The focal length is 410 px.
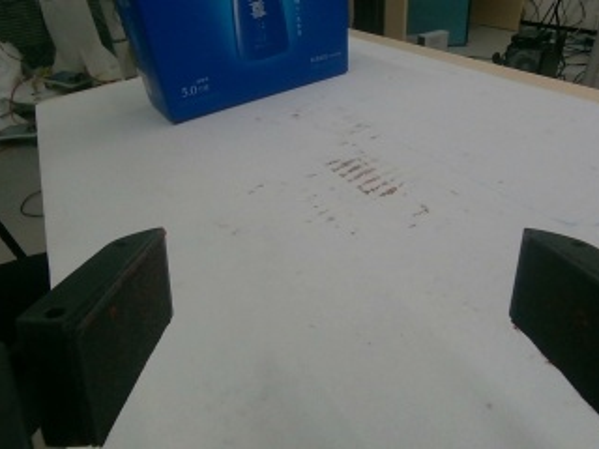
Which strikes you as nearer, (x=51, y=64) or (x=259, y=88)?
(x=259, y=88)

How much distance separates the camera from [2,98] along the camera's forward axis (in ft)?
10.029

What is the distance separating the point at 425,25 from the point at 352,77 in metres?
2.775

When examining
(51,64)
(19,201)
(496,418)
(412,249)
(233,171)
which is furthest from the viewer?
(51,64)

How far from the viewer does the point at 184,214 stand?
1.240 feet

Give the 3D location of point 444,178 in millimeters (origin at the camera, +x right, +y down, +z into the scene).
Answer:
(132, -42, 368)

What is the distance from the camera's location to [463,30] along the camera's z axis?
299.9 cm

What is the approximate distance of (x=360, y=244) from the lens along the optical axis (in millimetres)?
313

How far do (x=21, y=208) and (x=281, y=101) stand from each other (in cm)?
204.2

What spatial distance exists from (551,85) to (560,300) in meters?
0.542

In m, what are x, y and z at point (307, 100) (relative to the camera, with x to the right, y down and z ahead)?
(0.012, -0.170, 0.556)

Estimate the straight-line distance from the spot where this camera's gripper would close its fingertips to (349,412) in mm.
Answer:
136

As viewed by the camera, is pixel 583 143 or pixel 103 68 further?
pixel 103 68

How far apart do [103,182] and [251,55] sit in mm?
256

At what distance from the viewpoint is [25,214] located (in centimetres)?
200.7

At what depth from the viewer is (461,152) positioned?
40.0cm

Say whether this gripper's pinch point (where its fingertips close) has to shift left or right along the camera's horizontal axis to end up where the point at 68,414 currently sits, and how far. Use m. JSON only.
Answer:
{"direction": "left", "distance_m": 0.047}

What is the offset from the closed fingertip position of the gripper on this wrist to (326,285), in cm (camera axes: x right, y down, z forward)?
(0.9, 3.4, 17.2)

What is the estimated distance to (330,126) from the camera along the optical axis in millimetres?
481

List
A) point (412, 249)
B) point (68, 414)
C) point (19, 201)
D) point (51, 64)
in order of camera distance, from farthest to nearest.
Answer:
point (51, 64)
point (19, 201)
point (412, 249)
point (68, 414)

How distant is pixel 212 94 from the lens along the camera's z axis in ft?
1.791

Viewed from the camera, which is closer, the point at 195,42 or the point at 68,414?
the point at 68,414

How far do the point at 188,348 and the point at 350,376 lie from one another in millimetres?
105

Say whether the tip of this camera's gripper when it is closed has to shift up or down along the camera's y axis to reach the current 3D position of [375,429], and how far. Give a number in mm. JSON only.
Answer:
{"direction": "down", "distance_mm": 95}

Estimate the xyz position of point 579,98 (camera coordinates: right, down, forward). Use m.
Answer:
(0.327, -0.148, 0.470)

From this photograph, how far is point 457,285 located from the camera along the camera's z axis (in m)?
0.268

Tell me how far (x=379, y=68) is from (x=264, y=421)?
550 millimetres
